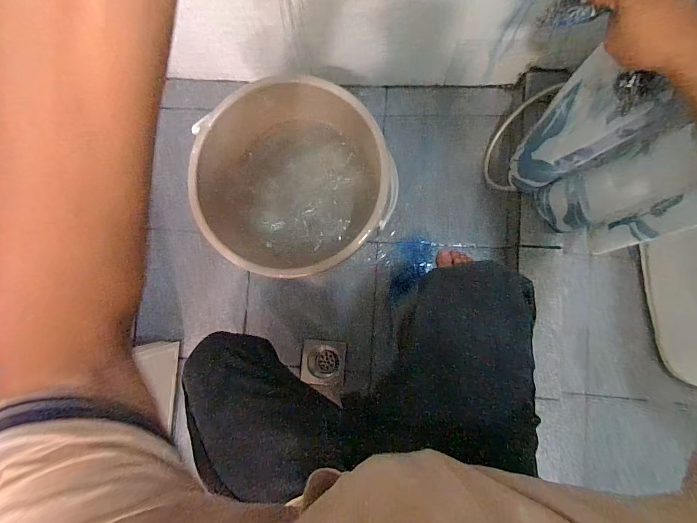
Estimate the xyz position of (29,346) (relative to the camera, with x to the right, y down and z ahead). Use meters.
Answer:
(-0.164, 0.044, 0.178)

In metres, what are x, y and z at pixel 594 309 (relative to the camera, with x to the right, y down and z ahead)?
(0.521, 0.102, 0.734)

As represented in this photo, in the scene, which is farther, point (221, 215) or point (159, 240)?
point (159, 240)

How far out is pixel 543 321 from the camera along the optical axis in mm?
696

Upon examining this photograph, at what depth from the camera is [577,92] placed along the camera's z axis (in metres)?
0.486

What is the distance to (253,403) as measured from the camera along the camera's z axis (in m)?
0.526

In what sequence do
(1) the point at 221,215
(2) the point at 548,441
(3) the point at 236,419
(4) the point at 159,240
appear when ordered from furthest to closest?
(4) the point at 159,240 → (2) the point at 548,441 → (1) the point at 221,215 → (3) the point at 236,419

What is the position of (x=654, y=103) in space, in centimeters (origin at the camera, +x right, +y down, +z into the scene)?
(33.3, -17.1, 37.6)

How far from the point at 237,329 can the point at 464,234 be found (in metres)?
0.556

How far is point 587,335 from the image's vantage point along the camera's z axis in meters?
0.732

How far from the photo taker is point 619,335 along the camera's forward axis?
73.9 cm

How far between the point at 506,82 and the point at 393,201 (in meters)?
0.444

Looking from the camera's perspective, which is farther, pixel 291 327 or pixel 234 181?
pixel 291 327

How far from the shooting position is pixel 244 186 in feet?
2.016

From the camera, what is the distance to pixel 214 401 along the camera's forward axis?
1.699 ft

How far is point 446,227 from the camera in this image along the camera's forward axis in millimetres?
776

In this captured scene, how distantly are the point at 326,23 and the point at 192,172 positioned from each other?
36.5 centimetres

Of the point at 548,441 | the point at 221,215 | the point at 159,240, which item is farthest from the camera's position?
the point at 159,240

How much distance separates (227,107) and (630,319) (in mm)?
894

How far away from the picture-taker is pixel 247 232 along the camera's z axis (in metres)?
0.632

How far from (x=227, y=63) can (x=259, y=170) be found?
0.955ft

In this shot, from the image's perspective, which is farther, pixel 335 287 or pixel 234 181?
pixel 335 287

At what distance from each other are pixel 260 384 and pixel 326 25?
2.061ft
